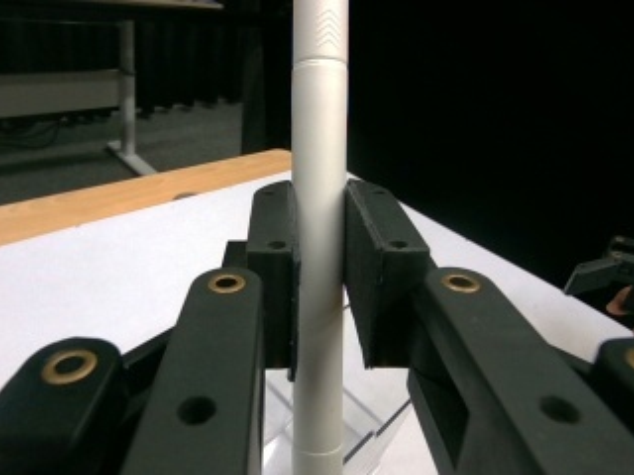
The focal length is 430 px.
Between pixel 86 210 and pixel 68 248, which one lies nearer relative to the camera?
pixel 68 248

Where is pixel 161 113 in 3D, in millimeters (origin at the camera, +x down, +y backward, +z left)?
(-726, -2464, 913)

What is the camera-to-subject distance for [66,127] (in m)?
2.071

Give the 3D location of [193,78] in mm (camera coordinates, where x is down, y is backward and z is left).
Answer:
(-948, -2509, 737)

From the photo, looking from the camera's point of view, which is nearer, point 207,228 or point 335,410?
point 335,410

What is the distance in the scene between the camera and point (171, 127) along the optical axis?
2.317 m

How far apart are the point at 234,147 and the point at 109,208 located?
1.821m

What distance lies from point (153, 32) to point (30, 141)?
0.840 m

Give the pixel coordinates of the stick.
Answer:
(319, 238)

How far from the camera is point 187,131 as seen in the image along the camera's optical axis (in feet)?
7.562

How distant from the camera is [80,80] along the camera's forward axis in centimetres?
159.6

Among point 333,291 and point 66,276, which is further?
point 66,276

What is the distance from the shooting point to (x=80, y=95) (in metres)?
1.629

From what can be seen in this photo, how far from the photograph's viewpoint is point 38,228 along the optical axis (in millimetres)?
436

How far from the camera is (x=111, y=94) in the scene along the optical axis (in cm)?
171.6

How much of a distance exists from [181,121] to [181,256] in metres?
2.208

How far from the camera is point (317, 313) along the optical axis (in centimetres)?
9.8

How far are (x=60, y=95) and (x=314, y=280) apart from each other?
73.11 inches
